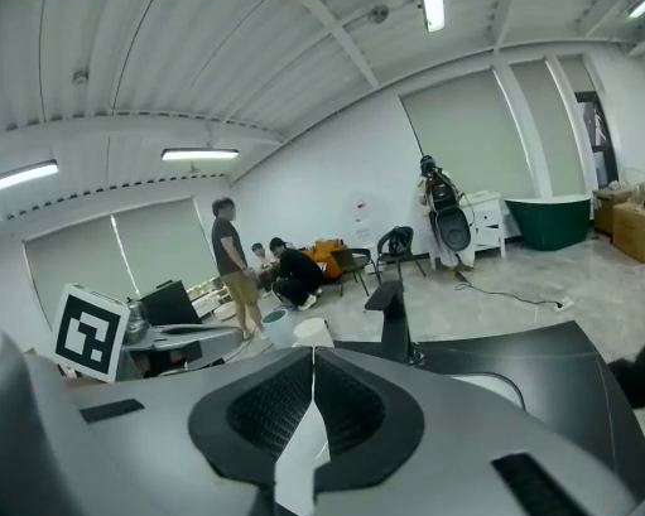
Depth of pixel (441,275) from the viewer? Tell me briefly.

It's 6.6 ft away.

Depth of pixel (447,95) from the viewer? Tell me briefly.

It's 5.9 ft away.

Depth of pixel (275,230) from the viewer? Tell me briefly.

It's 12.0 ft away.

